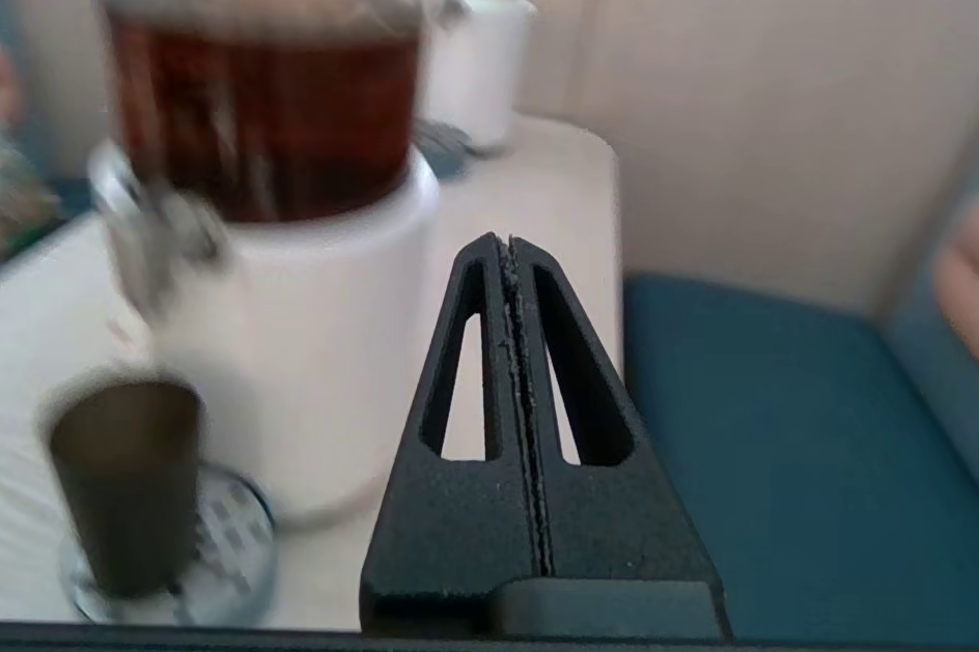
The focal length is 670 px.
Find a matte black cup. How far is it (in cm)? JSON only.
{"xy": [122, 434], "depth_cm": 35.8}
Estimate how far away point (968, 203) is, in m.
1.112
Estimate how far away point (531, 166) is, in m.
1.086
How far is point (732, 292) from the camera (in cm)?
137.7
